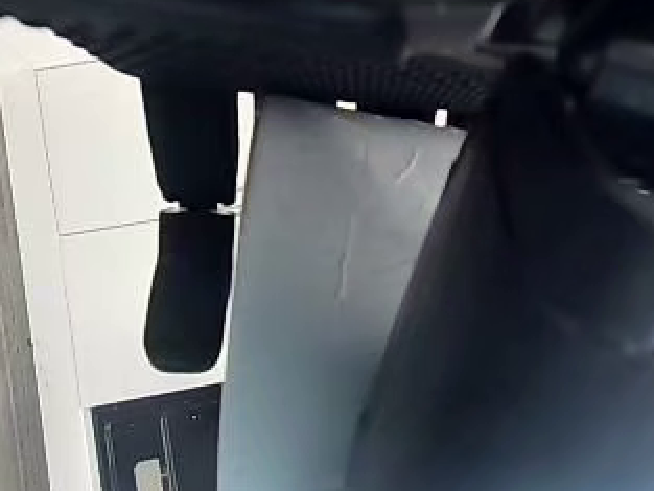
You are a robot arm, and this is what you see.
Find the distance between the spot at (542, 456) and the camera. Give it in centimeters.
About 6 cm.
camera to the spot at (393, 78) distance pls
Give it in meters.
It's 0.08 m away.
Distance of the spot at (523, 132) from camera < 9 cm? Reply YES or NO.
YES
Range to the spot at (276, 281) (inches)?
It's roughly 4 in from the lens.
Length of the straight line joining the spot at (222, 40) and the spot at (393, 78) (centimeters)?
Roughly 2 cm.
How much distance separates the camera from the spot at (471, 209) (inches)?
Depth: 2 in.
